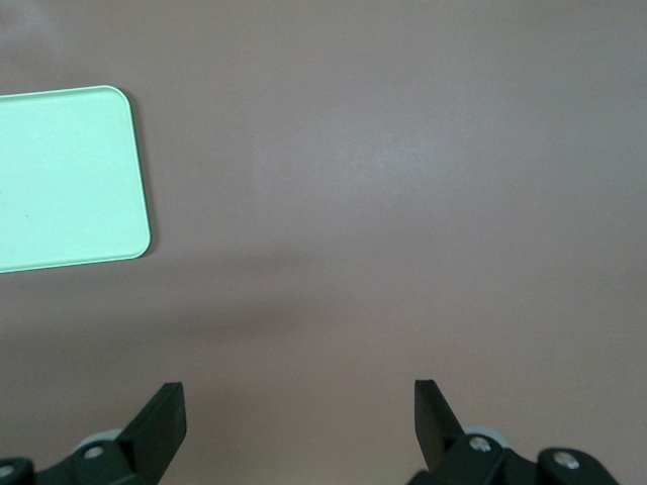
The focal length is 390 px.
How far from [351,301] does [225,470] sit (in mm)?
367

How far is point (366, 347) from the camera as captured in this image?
2.121 feet

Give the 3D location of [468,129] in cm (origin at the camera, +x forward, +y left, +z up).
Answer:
(60.9, -22.3, 17.9)

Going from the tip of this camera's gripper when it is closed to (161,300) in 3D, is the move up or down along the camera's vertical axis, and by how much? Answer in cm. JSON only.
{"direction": "down", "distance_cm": 3.2}

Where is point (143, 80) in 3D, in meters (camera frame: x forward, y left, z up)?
(0.595, 0.280, 0.251)

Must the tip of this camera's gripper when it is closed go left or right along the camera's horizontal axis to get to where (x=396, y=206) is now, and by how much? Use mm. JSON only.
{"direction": "right", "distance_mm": 123}

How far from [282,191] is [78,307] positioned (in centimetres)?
38.5

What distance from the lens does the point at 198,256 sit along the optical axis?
62.6 centimetres

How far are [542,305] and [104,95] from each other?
771mm

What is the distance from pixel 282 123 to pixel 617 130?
0.527m

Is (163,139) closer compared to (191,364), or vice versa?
(163,139)

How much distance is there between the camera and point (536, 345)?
2.131 ft

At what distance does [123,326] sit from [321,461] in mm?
404

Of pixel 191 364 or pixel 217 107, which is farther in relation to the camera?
pixel 191 364

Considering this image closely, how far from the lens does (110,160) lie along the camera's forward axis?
60.4 cm

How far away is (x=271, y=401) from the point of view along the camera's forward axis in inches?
25.79

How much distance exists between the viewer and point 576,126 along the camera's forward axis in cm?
61.0

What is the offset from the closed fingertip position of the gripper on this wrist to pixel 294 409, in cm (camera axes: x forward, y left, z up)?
(49.4, 4.2, -22.0)

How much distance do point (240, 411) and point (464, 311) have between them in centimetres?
41.0

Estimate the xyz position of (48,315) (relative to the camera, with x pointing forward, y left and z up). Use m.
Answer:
(0.634, 0.455, -0.117)

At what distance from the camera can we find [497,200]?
62.2 centimetres

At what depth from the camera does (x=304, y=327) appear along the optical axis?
64.2 cm

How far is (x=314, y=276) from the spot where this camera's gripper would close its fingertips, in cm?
46.9

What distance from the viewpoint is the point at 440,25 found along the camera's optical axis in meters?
0.591

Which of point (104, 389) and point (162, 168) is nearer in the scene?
point (162, 168)
